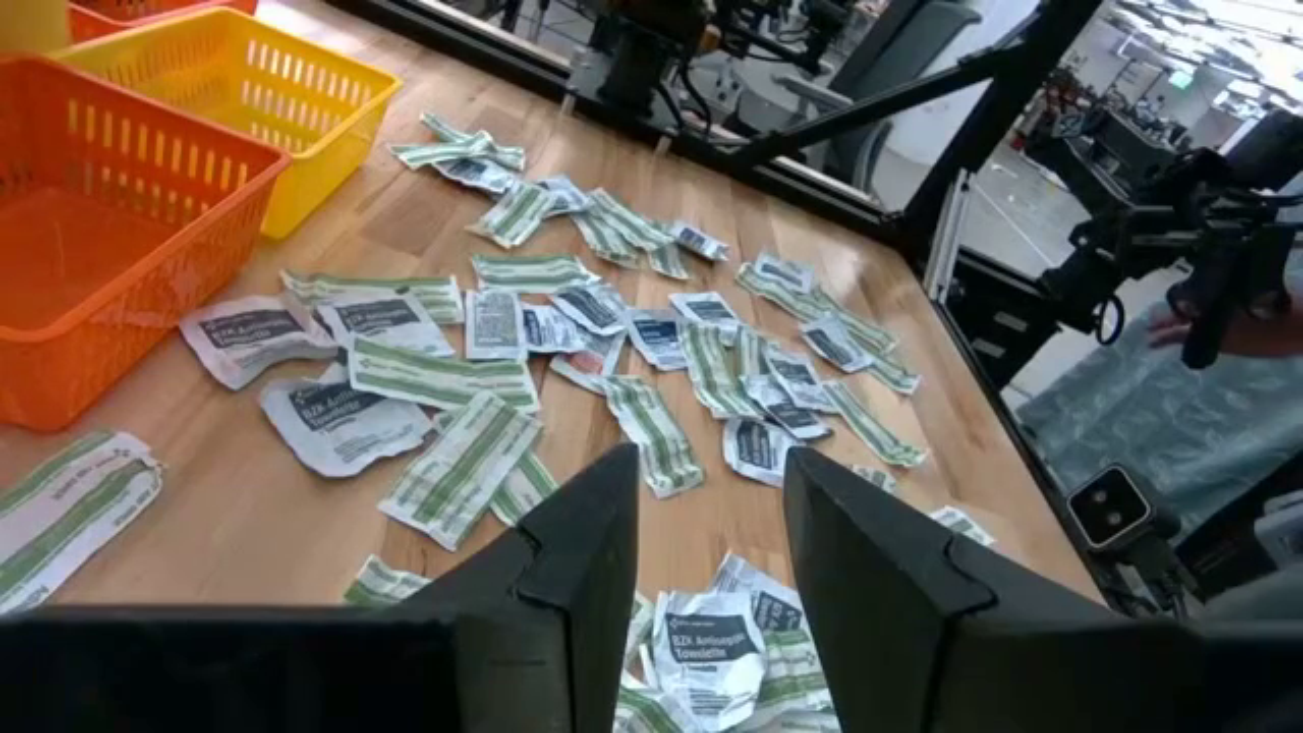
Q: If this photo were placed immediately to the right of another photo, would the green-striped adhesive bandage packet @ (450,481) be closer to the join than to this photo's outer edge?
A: yes
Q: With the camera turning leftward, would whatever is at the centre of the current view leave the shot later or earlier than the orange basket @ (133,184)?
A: earlier
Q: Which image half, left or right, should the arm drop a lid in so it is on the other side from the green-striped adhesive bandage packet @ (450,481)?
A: right
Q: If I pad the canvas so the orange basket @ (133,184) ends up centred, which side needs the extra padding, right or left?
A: left
